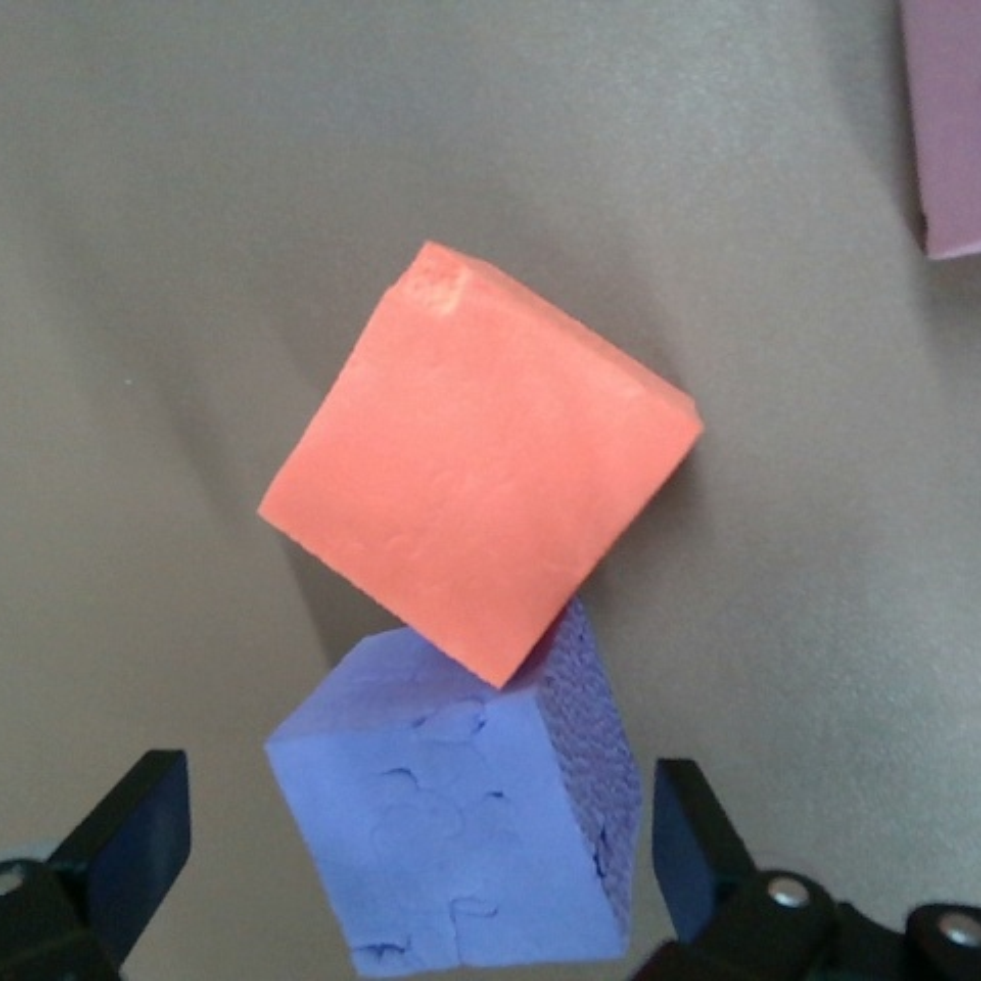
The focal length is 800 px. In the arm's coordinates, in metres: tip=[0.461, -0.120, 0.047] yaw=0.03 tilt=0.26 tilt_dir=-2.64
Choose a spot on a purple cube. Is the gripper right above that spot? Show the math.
Purple cube: pixel (456, 826)
Where the gripper would land: (422, 798)
Gap right in the image ≈ 0.009 m
Gap up in the image ≈ -0.002 m
Image right, in the arm's axes = (cos(yaw), sin(yaw)) = (cos(0.03), sin(0.03)) = (1.000, 0.030)
Image up, in the arm's axes = (-sin(yaw), cos(yaw)) = (-0.030, 1.000)
Move = gap right · image right + gap up · image up = 0.009 · (1.000, 0.030) + (-0.002) · (-0.030, 1.000) = (0.009, -0.002) m
Target = tip + move = (0.461, -0.120) + (0.009, -0.002) = (0.470, -0.122) m
Distance to move = √(0.009² + (-0.002)²) = 0.009 m
Lined up (within 0.02 m)? 0.009 < 0.02, so yes
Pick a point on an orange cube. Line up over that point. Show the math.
Orange cube: pixel (475, 481)
Where the gripper would land: (422, 798)
Gap right in the image ≈ 0.014 m
Gap up in the image ≈ 0.068 m
Image right, in the arm's axes = (cos(yaw), sin(yaw)) = (cos(0.03), sin(0.03)) = (1.000, 0.030)
Image up, in the arm's axes = (-sin(yaw), cos(yaw)) = (-0.030, 1.000)
Move = gap right · image right + gap up · image up = 0.014 · (1.000, 0.030) + 0.068 · (-0.030, 1.000) = (0.012, 0.068) m
Target = tip + move = (0.461, -0.120) + (0.012, 0.068) = (0.473, -0.052) m
Distance to move = √(0.012² + 0.068²) = 0.069 m
Lined up before the move (within 0.02 m)? 0.069 ≥ 0.02, so no
